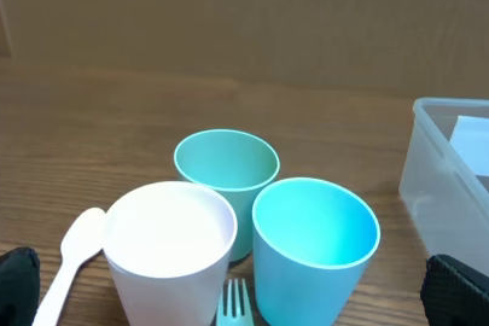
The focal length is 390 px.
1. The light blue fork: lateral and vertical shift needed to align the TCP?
Adjust 1 mm right and 156 mm down.
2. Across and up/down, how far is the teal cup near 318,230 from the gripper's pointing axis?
The gripper should go 60 mm right and 114 mm down.
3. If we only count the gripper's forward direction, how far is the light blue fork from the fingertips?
That'd be 105 mm.
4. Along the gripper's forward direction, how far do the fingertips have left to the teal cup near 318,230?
Approximately 148 mm.
